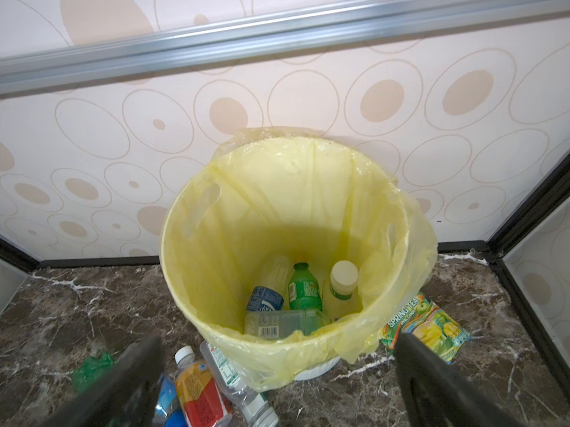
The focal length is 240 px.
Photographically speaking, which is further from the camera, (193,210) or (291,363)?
(193,210)

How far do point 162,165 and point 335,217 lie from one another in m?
0.321

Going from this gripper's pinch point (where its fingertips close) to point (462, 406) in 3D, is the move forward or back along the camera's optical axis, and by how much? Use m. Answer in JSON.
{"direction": "back", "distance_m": 0.035}

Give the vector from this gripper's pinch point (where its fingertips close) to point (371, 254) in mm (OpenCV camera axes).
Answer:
(119, 2, 231)

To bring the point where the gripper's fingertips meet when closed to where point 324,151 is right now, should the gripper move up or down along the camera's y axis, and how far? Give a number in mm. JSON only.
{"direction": "up", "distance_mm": 131}

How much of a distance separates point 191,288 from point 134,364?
7.23 inches

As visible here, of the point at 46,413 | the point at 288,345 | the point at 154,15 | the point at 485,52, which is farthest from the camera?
the point at 46,413

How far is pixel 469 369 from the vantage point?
406mm

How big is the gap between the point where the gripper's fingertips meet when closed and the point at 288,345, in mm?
92

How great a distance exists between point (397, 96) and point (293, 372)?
1.120ft

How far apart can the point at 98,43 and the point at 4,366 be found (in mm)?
630

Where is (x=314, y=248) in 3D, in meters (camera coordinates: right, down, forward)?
(0.059, 0.067, 0.490)

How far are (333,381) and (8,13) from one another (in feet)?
2.107

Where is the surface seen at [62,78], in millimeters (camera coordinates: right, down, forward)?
(-276, -156, 286)

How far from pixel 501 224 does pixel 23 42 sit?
2.799 ft

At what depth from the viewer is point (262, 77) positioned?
31.7cm

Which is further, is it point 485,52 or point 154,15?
point 485,52

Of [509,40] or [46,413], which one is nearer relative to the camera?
[509,40]

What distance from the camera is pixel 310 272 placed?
19.71 inches

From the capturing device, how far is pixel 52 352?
0.484m

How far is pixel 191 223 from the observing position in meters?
0.304

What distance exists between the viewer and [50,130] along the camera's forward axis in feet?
1.226

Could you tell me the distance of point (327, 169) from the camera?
0.355 meters

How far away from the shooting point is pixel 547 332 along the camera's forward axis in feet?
1.544

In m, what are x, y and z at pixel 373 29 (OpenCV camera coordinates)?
(0.092, -0.180, 0.249)

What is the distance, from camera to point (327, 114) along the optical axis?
1.162 feet

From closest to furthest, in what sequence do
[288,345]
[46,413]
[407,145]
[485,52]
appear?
[288,345] → [485,52] → [407,145] → [46,413]
